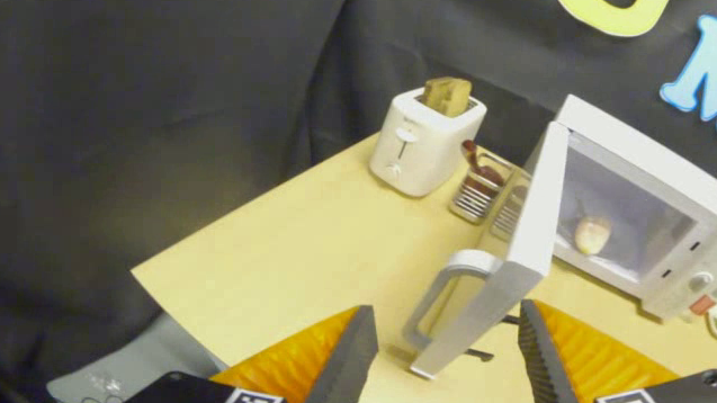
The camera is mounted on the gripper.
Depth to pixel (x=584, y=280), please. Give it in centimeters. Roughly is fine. Around 57 centimeters.
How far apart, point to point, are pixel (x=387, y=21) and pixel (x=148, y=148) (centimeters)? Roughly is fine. They're about 72 centimeters apart.
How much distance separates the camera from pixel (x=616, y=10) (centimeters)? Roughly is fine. About 60 centimeters from the camera.
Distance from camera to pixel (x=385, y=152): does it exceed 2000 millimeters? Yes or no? no
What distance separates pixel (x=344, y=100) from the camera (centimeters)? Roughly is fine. About 107 centimeters.
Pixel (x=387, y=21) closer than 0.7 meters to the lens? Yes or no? no
